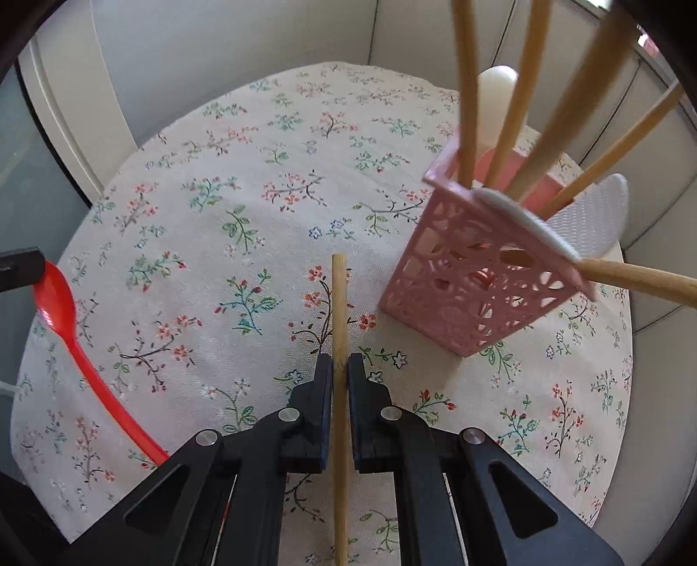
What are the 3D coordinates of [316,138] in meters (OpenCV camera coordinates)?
(-0.024, -0.160, 0.241)

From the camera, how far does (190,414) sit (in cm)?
13.0

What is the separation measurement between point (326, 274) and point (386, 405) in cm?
10.4

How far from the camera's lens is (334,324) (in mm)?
131

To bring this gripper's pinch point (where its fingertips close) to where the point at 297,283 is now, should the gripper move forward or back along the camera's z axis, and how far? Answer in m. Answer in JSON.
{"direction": "forward", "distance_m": 0.040}

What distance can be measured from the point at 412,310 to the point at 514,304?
5.8 cm

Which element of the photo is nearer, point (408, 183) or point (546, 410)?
point (546, 410)

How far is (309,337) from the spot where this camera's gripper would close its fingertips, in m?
0.035

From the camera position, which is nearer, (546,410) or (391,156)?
(546,410)

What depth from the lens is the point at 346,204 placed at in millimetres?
204

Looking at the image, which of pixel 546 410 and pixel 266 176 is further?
pixel 266 176

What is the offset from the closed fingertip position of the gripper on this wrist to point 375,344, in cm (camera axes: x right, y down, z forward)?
(2.0, -0.7, 2.8)

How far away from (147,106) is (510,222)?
0.480 metres

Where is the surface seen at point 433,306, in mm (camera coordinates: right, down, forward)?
(48, 6, 132)

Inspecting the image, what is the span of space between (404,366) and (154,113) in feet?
1.599

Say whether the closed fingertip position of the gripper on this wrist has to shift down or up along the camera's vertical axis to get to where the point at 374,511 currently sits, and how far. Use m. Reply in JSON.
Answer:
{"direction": "down", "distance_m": 0.089}

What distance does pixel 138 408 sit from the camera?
0.413 feet

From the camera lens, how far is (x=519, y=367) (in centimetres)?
15.5

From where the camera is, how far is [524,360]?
6.20 inches

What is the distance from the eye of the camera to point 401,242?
0.192 meters

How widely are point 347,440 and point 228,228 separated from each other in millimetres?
163

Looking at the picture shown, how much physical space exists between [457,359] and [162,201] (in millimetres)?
266

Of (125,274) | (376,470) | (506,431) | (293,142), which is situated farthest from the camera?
(293,142)

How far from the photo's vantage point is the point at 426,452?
6.1 centimetres

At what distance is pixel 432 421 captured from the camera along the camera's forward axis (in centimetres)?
14.0

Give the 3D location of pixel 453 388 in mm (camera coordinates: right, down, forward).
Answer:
(70, 58, 148)

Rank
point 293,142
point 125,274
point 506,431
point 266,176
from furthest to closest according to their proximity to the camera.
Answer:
point 293,142
point 266,176
point 125,274
point 506,431
